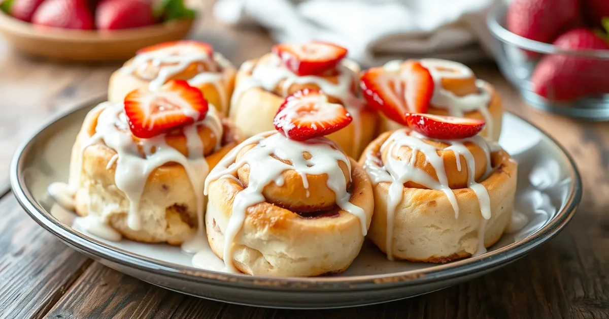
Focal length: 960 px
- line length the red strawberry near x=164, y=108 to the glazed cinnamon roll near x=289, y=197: 0.085 m
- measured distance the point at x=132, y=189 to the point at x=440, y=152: 0.148 m
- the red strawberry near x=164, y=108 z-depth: 0.471 m
